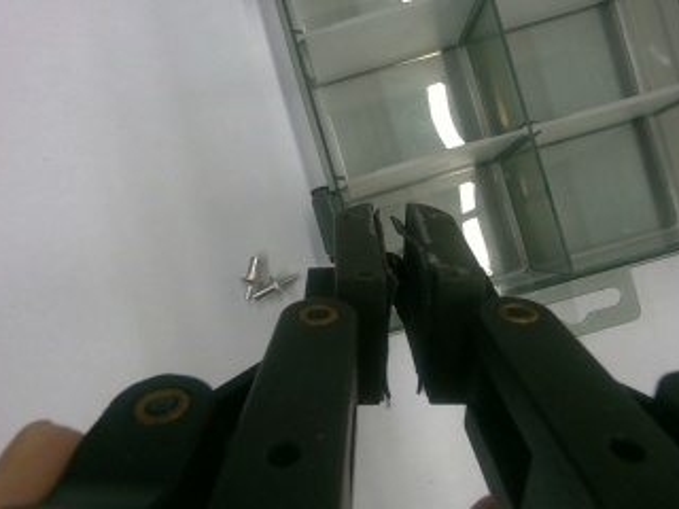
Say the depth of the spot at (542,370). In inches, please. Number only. 2.4
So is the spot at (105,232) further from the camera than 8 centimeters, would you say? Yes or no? Yes.
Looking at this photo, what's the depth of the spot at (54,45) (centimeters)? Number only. 19.5
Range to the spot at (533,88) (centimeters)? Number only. 18.2
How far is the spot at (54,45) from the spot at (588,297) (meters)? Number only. 0.231
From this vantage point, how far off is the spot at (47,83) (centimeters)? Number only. 19.6
